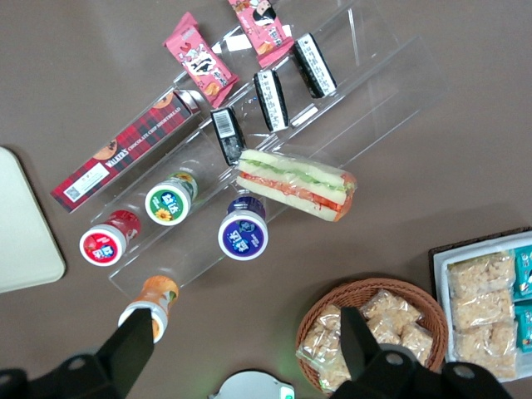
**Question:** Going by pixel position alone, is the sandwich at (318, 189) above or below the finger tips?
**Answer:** above

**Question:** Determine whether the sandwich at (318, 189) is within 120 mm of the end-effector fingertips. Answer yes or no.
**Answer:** no

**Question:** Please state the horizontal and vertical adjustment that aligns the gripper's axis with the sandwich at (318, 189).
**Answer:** right 59 mm, up 42 mm

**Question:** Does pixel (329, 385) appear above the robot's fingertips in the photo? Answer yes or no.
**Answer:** no

